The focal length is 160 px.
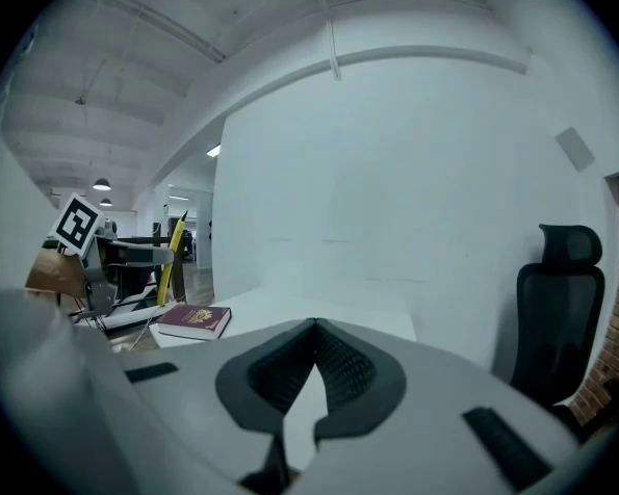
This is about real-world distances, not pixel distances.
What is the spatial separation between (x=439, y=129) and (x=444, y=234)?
1.536ft

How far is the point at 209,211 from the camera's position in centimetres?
462.9

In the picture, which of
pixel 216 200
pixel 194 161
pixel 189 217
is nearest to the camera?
pixel 216 200

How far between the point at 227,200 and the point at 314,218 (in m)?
0.748

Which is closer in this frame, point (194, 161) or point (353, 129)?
point (353, 129)

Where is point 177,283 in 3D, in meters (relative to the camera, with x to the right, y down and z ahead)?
(-1.934, 0.537, 1.907)

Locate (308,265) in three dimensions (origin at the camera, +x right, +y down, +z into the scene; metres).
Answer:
(-0.005, 0.091, 0.779)

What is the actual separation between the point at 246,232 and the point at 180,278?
185.8 cm

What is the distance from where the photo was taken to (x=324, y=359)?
0.092 meters

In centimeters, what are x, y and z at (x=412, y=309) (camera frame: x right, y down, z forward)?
(42.8, 26.3, 56.3)

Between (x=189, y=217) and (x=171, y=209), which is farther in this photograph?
(x=189, y=217)

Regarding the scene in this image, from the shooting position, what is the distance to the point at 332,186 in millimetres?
704

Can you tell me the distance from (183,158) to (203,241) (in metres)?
3.369

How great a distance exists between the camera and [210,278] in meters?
3.722

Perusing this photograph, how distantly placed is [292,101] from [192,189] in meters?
4.758

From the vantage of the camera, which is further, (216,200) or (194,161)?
(194,161)

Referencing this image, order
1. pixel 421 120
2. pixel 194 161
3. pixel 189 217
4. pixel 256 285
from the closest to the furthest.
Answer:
pixel 421 120 → pixel 256 285 → pixel 194 161 → pixel 189 217

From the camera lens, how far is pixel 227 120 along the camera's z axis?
111.1 centimetres

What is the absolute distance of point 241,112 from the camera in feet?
3.332

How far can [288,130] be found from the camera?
0.804 meters

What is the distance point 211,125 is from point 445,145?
6.365 feet

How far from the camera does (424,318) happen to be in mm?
538

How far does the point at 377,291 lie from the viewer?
0.632 m
